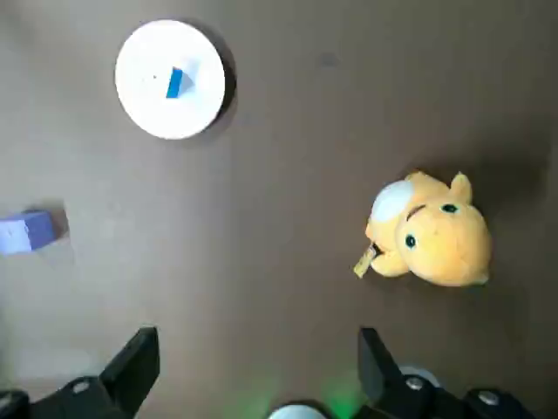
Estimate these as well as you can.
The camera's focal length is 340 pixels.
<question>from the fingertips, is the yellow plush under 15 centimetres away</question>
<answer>No.</answer>
